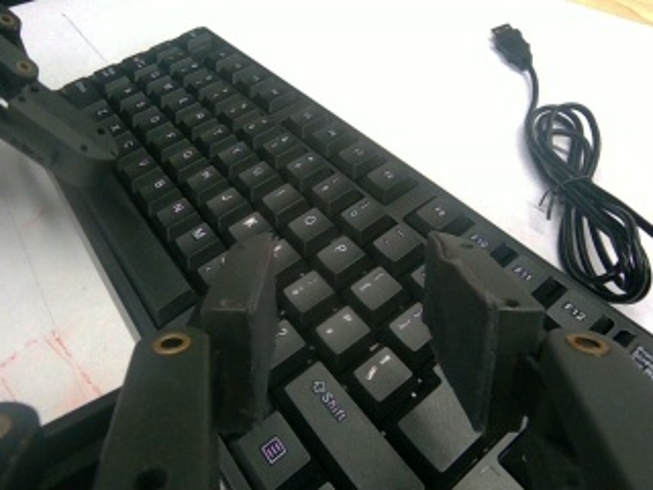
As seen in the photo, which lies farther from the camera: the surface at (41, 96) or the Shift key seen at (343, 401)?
the surface at (41, 96)
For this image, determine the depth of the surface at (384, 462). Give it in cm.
~11.9 centimeters
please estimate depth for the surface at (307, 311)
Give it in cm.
~14.8 centimeters
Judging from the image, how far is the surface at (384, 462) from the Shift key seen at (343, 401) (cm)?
~2.0 centimeters
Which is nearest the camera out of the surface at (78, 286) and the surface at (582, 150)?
the surface at (78, 286)
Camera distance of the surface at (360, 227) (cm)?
~16.9 centimeters
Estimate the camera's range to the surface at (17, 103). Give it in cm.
~16.3 centimeters
